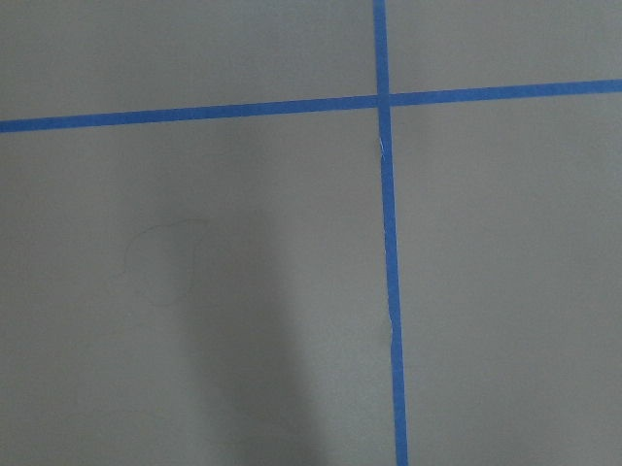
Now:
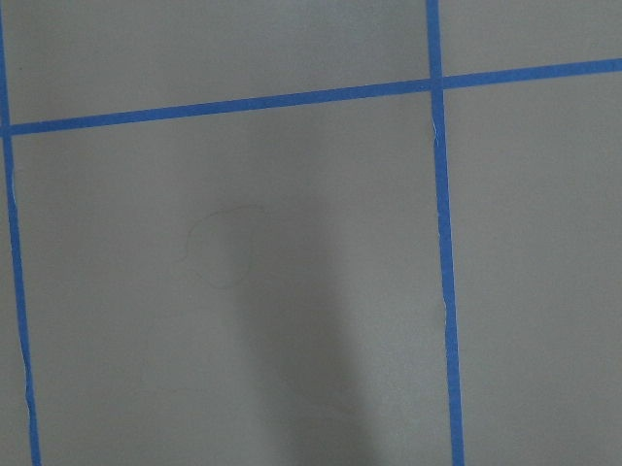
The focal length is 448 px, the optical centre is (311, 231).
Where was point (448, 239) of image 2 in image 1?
[394, 256]
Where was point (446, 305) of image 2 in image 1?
[392, 322]
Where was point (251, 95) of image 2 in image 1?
[194, 105]
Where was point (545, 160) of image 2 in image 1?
[488, 179]
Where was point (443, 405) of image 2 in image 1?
[388, 422]
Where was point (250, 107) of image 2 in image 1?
[193, 117]
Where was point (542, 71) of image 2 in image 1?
[486, 92]
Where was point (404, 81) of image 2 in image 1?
[352, 96]
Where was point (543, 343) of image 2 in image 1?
[485, 358]
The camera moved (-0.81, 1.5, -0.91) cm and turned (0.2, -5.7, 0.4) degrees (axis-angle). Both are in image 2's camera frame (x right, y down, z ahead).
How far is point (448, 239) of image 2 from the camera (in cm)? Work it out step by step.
Match in image 1: (394, 256)
Lens distortion: small
With the camera's turn undone = (394, 256) rotated by (-0.2, 5.7, -0.4) degrees = (441, 257)
Shift in y = 257 - 239 = 18 px
Pixels from centre = 257 - 231 = 26 px
Depth = (focal length * move down - pixels from centre * move ahead) / shift = (448 * 1.5 - 26 * (-0.91)) / 18 = (672 - (-23.66)) / 18 = 695.66 / 18 = 38.6 cm
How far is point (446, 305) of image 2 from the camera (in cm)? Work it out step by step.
Match in image 1: (392, 322)
Lens distortion: small
With the camera's turn undone = (392, 322) rotated by (-0.2, 5.7, -0.4) degrees = (440, 325)
Shift in y = 325 - 305 = 20 px
Pixels from centre = 325 - 231 = 94 px
Depth = (focal length * move down - pixels from centre * move ahead) / shift = (448 * 1.5 - 94 * (-0.91)) / 20 = (672 - (-85.54)) / 20 = 757.54 / 20 = 37.9 cm
